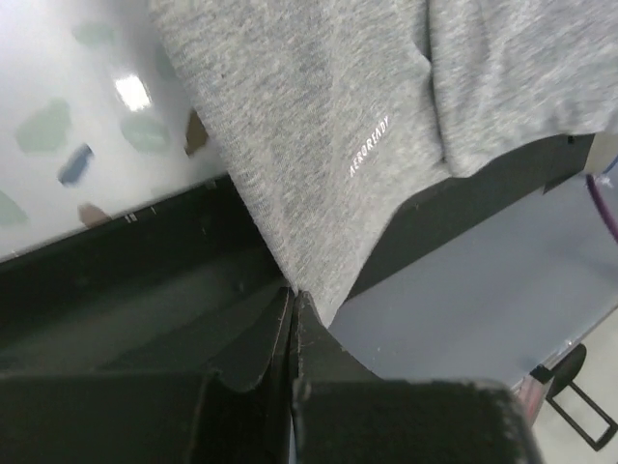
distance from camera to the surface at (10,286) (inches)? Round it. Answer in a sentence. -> The camera is separated from the surface at (10,286) by 5 inches.
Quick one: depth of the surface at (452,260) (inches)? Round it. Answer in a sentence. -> Measured from the camera, the surface at (452,260) is 12 inches away.
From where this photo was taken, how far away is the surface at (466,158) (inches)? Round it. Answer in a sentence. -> Relative to the camera, the surface at (466,158) sits at a depth of 8 inches.
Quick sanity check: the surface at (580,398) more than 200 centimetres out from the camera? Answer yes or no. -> no
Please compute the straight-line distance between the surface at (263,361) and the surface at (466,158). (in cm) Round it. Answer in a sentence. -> A string stretched from the surface at (263,361) to the surface at (466,158) would measure 17 centimetres.
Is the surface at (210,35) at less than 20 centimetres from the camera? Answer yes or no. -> yes
